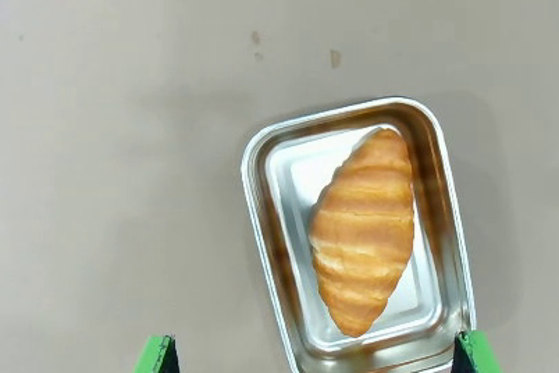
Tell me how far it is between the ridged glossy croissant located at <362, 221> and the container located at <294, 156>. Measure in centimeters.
Looks like 7.2 cm.
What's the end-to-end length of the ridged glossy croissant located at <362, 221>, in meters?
Looks like 0.131 m.
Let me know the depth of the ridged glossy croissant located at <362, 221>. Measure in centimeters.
Depth: 32.0 cm.
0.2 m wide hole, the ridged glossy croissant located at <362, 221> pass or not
Yes
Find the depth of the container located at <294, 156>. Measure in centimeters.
Close to 35.5 cm.
